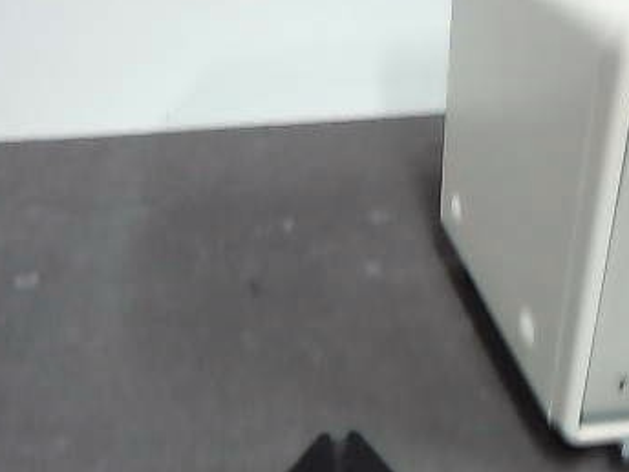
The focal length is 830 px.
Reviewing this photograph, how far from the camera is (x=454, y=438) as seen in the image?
397 millimetres

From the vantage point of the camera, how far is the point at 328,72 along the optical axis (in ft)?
2.510

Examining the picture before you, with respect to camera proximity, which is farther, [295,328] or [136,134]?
[136,134]

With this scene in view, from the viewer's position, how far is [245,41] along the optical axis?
74.3cm

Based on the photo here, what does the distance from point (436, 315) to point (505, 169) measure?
5.02 inches

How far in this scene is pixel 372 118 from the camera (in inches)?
30.96

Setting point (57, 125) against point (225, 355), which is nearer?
point (225, 355)

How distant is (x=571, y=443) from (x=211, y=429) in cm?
17.4

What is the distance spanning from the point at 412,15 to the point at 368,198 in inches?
8.29

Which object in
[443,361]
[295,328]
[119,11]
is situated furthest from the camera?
[119,11]

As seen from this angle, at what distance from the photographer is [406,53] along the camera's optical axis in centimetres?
76.6

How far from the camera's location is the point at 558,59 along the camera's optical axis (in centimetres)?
32.0

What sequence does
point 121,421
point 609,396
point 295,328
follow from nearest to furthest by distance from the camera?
1. point 609,396
2. point 121,421
3. point 295,328

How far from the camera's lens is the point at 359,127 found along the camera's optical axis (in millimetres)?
768

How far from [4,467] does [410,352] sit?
21.4 cm

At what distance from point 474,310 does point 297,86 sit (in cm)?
34.7

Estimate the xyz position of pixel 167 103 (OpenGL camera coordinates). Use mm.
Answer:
(-133, 120, -762)

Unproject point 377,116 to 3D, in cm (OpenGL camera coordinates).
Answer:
(6.0, 11.4, -79.2)

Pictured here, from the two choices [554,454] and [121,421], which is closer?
[554,454]

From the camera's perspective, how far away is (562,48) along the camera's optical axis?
1.031 feet

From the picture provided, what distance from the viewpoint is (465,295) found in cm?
51.1

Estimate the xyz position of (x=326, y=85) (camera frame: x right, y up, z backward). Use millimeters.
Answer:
(11, 140, -771)

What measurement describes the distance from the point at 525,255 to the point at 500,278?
0.141ft
